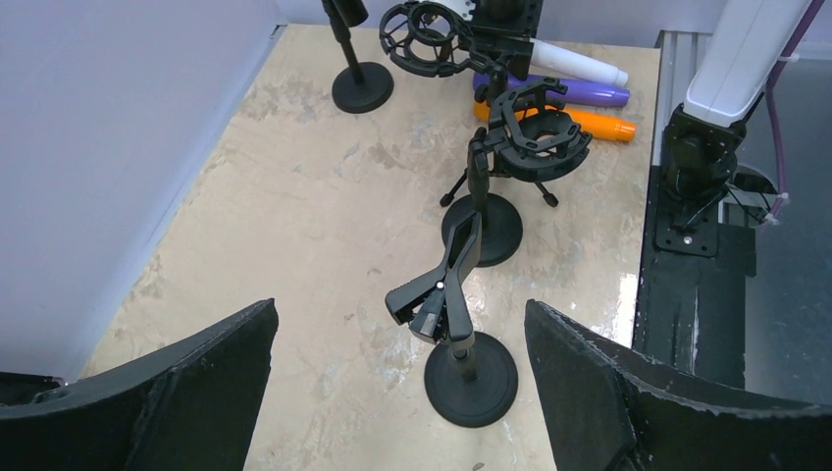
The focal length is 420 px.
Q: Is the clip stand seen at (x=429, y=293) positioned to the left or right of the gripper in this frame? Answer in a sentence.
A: I'm going with right.
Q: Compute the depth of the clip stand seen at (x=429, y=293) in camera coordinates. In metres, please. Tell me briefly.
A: Approximately 0.237 meters.
